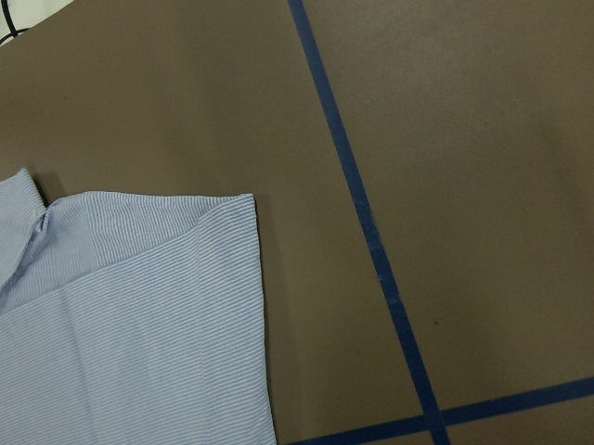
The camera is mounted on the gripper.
camera depth of the spot at pixel (536, 270): 26cm
far object the spot at pixel (452, 427) vs the spot at pixel (133, 268): the spot at pixel (133, 268)
Euclidean the spot at pixel (133, 268)–the spot at pixel (536, 270): 29cm
depth to the spot at pixel (220, 140): 33cm
viewer distance to the spot at pixel (234, 112): 32cm
the spot at pixel (452, 427) to the spot at pixel (220, 140) dist: 25cm
